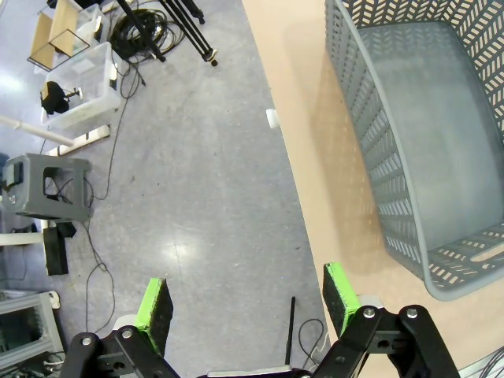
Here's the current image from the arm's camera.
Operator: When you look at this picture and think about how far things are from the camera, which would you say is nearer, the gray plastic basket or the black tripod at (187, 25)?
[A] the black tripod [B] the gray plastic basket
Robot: [B]
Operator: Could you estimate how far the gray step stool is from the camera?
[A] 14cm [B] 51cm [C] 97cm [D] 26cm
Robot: [C]
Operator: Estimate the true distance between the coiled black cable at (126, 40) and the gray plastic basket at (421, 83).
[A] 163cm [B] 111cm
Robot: [A]
